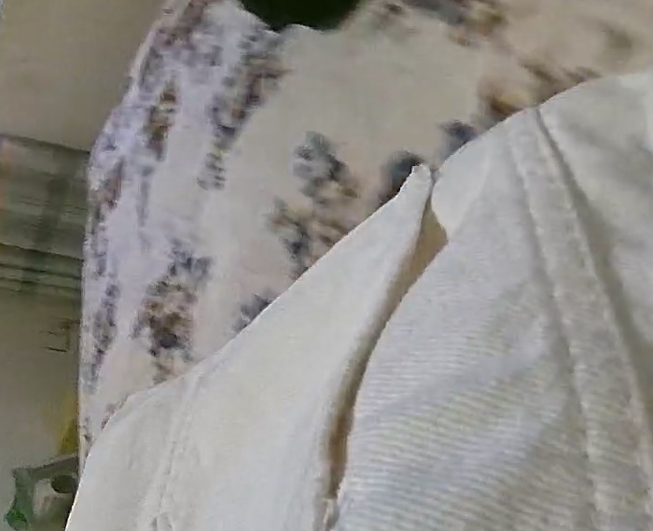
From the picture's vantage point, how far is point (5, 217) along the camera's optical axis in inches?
90.62

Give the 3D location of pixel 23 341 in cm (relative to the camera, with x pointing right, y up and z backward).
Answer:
(-146.4, -28.8, -248.3)

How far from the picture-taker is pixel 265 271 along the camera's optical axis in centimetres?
69.0

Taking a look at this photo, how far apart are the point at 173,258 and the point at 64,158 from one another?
1.62m

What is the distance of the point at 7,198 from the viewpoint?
7.397 feet

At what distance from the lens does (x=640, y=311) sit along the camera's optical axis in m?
0.11

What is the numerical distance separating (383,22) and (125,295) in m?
0.76

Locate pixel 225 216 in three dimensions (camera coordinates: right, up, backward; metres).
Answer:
(-0.145, 0.074, -0.822)

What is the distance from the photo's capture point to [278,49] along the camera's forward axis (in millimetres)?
808

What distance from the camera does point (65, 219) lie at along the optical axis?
7.953ft

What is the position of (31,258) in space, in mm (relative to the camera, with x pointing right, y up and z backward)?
(-1396, 104, -2486)

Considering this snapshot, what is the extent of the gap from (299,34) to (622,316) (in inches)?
29.59

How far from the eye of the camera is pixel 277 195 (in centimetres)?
71.5

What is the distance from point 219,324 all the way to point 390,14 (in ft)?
1.47

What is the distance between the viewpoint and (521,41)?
43.7cm

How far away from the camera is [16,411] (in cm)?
225.4

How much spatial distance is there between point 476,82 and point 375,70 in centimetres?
16.2

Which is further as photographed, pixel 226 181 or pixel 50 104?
pixel 50 104

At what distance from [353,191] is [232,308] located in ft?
0.81
